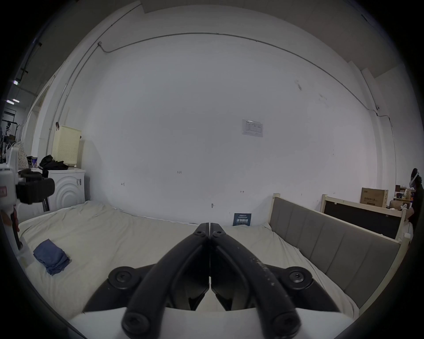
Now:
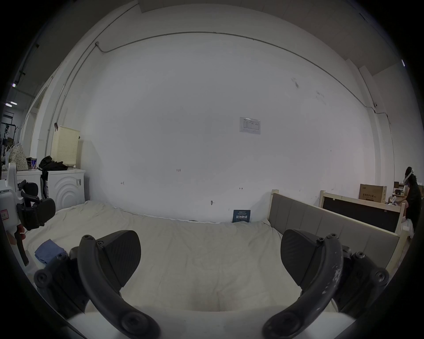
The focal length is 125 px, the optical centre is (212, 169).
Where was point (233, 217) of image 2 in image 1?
[233, 220]
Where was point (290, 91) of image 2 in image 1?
[293, 93]
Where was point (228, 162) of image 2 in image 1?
[229, 165]
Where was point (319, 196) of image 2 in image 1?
[320, 200]
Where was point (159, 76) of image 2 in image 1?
[161, 77]
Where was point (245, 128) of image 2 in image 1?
[247, 131]
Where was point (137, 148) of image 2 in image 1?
[138, 149]
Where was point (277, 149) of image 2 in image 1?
[279, 152]
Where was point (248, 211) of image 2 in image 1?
[249, 215]
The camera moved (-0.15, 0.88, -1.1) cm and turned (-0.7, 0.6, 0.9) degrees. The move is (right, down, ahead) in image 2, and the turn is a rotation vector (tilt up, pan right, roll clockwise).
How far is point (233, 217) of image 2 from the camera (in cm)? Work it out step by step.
In image 1: (233, 220)
Lens distortion: small
Corrected for the turn = (233, 220) rotated by (0.7, -0.6, -0.9) degrees = (232, 218)
Disparity in x = 232 − 233 = -1 px, too small to triangulate
Estimated depth ≈ 117.9 cm
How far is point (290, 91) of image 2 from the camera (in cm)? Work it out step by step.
In image 1: (293, 93)
Lens distortion: too large to triangulate
Estimated depth ≈ 123.1 cm
